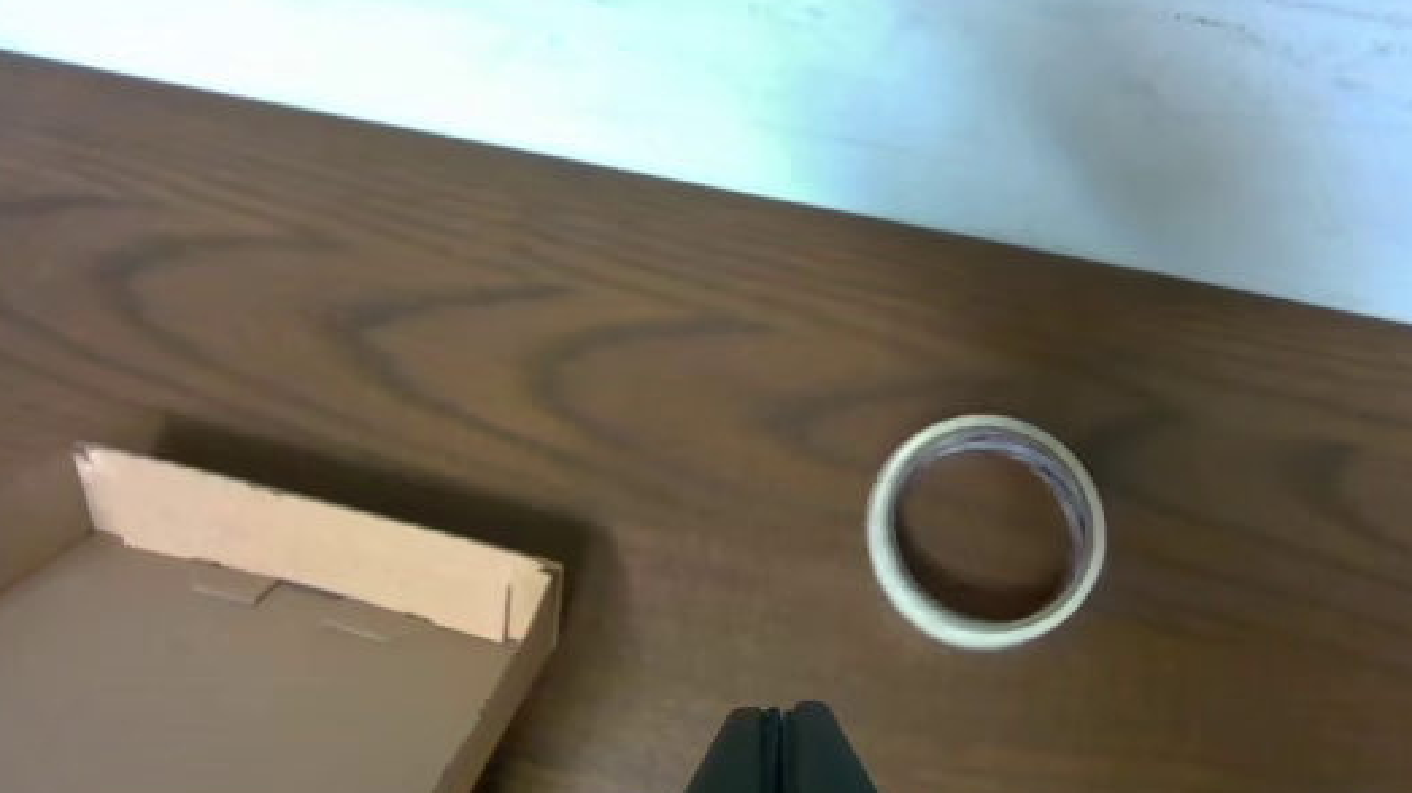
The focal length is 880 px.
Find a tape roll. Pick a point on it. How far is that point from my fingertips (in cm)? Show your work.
Where the fingertips would meet: at (781, 768), depth ~ 9.5 cm
Tape roll: at (967, 435), depth ~ 37.8 cm
Forward = object depth - fingertip depth = 37.8 - 9.5 = 28.3 cm
Right of the fingertips ~ 8.0 cm
Down from the fingertips ~ -4.0 cm
Distance = sqrt(forward**2 + right**2 + down**2) = sqrt(28.3**2 + 8.0**2 + (-4.0)**2) = 29.7 cm
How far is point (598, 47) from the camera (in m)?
0.366
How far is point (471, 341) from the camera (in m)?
0.388
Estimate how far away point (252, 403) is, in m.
0.378
